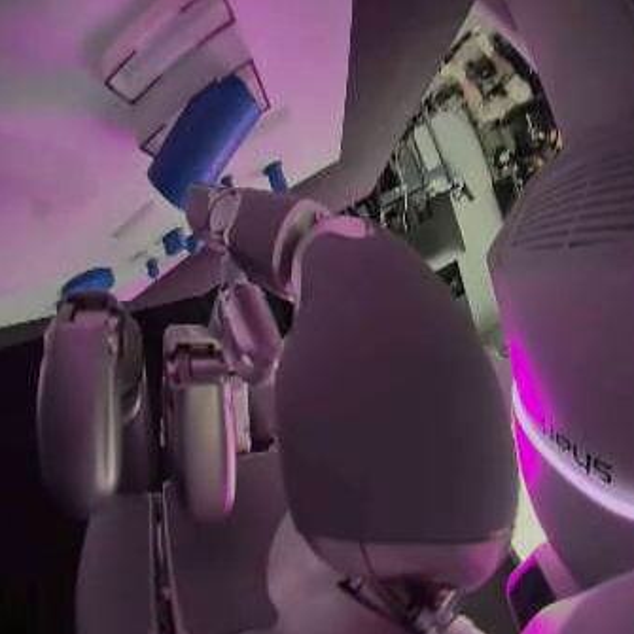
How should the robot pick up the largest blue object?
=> Grip it gently around its sides
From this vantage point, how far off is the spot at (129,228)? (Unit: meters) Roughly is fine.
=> 0.18 m
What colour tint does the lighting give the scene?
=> A pink-purple tint
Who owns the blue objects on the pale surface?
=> The photo can't show who owns them.
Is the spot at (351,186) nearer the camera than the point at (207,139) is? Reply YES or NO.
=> NO
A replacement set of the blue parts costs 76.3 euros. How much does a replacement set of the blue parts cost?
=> 76.3 euros
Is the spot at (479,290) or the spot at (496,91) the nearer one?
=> the spot at (496,91)
